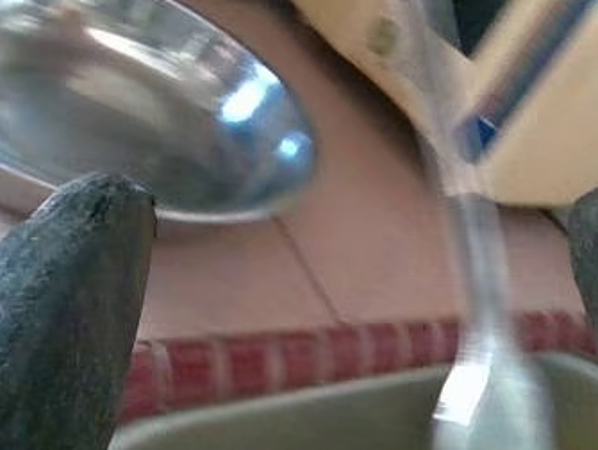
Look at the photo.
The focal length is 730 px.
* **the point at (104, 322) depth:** 81 millimeters.
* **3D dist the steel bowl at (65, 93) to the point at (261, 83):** 80 millimeters.
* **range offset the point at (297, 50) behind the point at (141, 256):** 331 millimeters.
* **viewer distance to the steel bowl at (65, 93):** 276 millimeters.
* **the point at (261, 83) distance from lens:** 299 millimeters.
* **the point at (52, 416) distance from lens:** 68 millimeters.
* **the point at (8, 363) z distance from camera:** 62 millimeters.
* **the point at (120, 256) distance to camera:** 85 millimeters.
